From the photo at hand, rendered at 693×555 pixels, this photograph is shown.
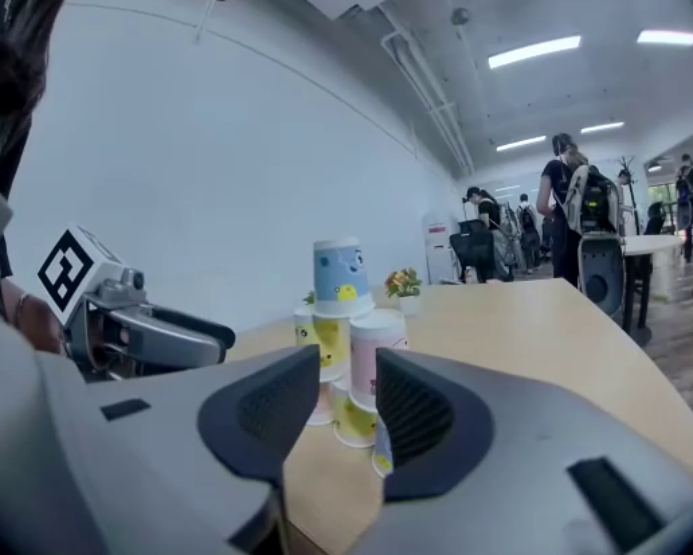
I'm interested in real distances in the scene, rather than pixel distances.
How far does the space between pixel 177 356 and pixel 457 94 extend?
4.70 metres

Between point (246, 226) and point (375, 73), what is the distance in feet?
8.66

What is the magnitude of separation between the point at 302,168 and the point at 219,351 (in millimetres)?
1028

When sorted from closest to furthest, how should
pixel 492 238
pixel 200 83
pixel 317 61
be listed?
1. pixel 200 83
2. pixel 317 61
3. pixel 492 238

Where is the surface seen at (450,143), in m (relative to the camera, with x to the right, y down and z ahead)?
(2.035, -2.514, 3.081)

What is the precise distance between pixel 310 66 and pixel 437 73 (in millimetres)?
2711

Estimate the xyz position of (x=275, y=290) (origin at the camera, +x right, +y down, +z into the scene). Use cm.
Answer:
(-29.8, 6.1, 83.6)

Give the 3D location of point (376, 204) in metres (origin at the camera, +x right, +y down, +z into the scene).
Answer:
(0.242, -0.570, 1.512)

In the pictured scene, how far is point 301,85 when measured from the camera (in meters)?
0.92

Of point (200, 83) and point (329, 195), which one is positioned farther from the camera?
point (329, 195)

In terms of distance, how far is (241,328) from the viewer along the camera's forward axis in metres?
0.71

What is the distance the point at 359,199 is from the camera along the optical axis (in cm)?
133.1

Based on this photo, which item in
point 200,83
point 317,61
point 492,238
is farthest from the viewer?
point 492,238

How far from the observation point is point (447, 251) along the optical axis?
2207 millimetres

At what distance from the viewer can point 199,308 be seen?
0.60 meters

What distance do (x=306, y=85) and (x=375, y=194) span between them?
3.107 ft

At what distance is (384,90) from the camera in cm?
186.3

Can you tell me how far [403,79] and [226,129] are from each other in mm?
2999

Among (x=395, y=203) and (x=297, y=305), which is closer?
(x=297, y=305)

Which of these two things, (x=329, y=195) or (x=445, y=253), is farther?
(x=445, y=253)

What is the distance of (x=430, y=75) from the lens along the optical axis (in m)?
1.49

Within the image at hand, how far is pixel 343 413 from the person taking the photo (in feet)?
0.73

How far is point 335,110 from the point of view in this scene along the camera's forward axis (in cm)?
116.2
